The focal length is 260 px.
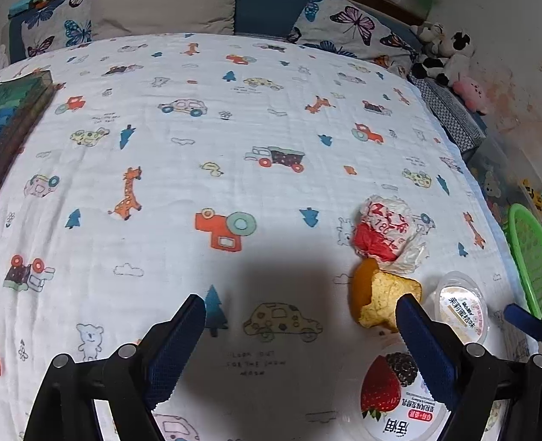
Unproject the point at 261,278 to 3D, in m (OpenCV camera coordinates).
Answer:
(-0.007, 0.039, 0.176)

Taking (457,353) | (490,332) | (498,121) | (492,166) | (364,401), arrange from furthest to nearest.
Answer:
1. (498,121)
2. (492,166)
3. (490,332)
4. (364,401)
5. (457,353)

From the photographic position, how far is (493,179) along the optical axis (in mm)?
655

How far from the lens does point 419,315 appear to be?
8.5 centimetres

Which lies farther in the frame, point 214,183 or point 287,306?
point 214,183

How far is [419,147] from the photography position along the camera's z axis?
0.319 metres

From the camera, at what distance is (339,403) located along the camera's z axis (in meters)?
0.138

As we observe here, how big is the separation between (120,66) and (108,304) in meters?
0.326

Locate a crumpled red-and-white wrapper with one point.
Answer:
(386,229)

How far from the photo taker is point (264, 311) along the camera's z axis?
0.165 metres

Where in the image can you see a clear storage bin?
[514, 187]

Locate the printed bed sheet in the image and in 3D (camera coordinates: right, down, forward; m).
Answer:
(214, 141), at (-0.054, -0.074, 0.236)

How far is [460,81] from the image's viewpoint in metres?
0.863

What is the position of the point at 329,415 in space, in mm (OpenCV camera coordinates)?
(34, 125, 133)

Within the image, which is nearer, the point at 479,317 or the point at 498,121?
the point at 479,317

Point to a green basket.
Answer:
(536, 263)

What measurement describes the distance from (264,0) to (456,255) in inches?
45.37

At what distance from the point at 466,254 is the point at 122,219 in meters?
0.334

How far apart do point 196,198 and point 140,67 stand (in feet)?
0.820

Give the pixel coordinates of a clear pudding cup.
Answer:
(460, 312)

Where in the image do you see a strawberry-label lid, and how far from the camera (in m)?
[398, 400], 0.126 m

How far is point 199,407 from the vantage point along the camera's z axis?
12.3 centimetres

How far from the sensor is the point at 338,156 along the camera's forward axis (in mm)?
262
